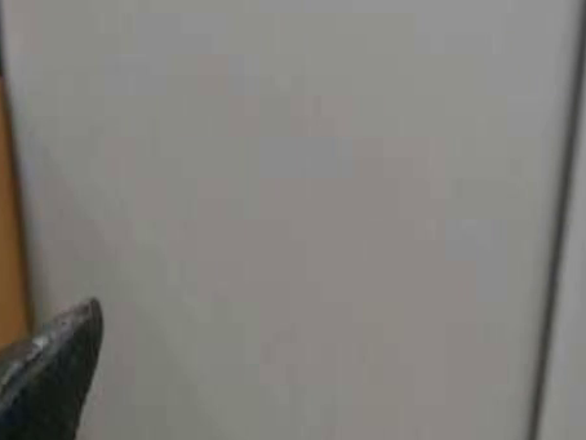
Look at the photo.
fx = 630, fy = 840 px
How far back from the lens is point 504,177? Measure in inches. Close to 19.7 inches.
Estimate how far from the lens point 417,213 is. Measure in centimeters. It's roughly 53.2 centimeters from the lens.
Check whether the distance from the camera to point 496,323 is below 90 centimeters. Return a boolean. true
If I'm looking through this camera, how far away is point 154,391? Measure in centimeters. Maybe 67.8 centimeters.
